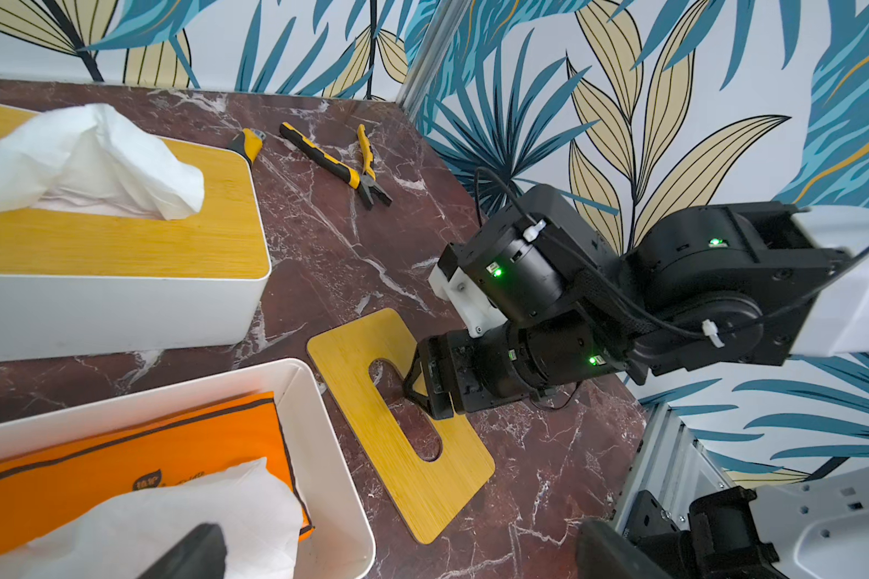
Q1. In OpenGL-style texture coordinates with v = 0 at the bottom of the image, which has the greater v, the yellow lid seen at column 94, row 236 or the orange pack seen at column 10, row 501?
A1. The yellow lid

Q2. Which answer, right or left, is the true side of the gripper where the yellow lid seen at column 94, row 236 sits in the camera view?
A2. Left

Q3. If someone slid the orange pack seen at column 10, row 501 farther out on the gripper's same side, would it move left or right as seen by the camera?
A3. Left

Q4. Moving sideways, through which edge could the yellow lid seen at column 94, row 236 leave the frame after the shorter trip: right or left?
A4. Left

